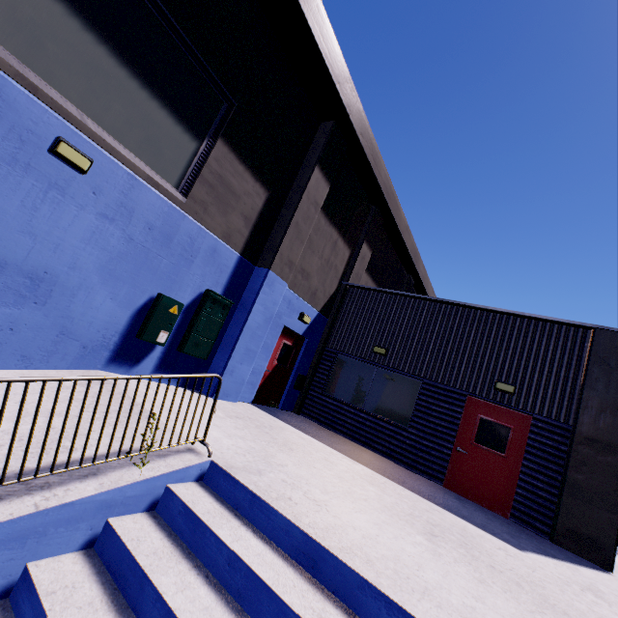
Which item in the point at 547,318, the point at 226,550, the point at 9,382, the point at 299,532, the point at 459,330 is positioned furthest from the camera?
the point at 459,330

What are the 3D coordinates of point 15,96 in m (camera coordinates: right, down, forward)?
(-4.04, -2.93, 4.26)

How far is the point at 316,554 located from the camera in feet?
9.18

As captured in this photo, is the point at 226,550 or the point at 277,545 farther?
the point at 277,545

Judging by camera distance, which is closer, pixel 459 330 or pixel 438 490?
pixel 438 490

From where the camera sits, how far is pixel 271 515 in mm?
3129

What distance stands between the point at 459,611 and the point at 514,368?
23.3 feet

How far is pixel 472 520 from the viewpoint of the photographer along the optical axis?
5848mm

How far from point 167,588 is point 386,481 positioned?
4872 millimetres

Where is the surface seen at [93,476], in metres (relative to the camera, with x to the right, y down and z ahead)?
(-2.04, 1.58, 2.92)

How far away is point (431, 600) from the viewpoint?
8.60 feet

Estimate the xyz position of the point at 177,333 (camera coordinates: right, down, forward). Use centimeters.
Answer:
(-296, 55, 694)

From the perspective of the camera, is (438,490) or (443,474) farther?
(443,474)

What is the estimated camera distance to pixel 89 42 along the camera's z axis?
486 cm

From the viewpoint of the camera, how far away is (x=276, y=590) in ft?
7.88

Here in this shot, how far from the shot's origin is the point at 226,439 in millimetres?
4715

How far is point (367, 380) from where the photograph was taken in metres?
10.2

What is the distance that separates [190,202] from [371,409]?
25.5 feet

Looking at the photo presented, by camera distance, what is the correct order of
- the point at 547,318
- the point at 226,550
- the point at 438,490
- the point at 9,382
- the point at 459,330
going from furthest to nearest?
1. the point at 459,330
2. the point at 547,318
3. the point at 438,490
4. the point at 226,550
5. the point at 9,382

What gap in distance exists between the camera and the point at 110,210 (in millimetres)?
5430

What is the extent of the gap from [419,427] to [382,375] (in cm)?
188

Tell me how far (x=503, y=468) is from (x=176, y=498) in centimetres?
792

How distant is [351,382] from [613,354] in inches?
264
